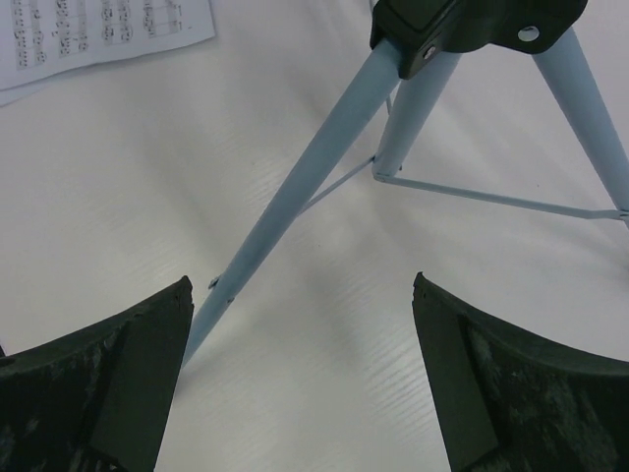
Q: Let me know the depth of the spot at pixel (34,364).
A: Estimated at 7.4 cm.
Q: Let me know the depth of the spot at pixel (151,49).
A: Estimated at 35.8 cm.
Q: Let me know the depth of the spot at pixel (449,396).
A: Estimated at 10.9 cm.
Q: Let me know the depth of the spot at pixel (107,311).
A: Estimated at 32.1 cm.
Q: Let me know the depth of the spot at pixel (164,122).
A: Estimated at 34.7 cm.
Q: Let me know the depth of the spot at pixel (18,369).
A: Estimated at 7.1 cm.
